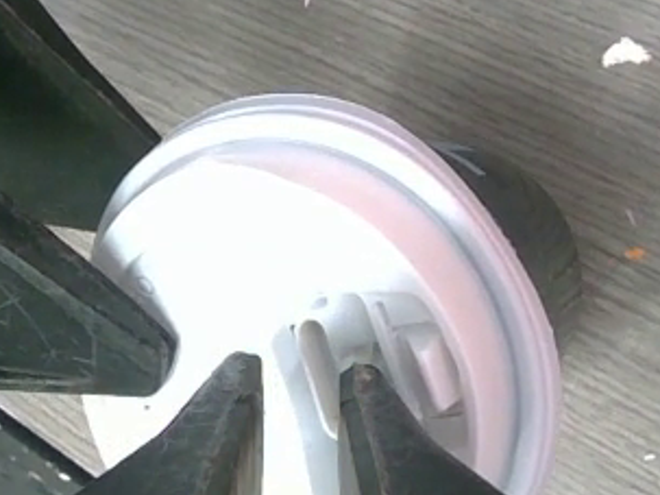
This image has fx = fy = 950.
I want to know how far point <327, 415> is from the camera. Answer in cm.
14.9
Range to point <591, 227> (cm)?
22.6
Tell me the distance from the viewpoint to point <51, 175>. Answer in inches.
7.3
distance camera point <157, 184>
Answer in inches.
6.0
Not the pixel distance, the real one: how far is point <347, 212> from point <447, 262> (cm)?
1.7
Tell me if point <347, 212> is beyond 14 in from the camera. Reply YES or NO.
NO.
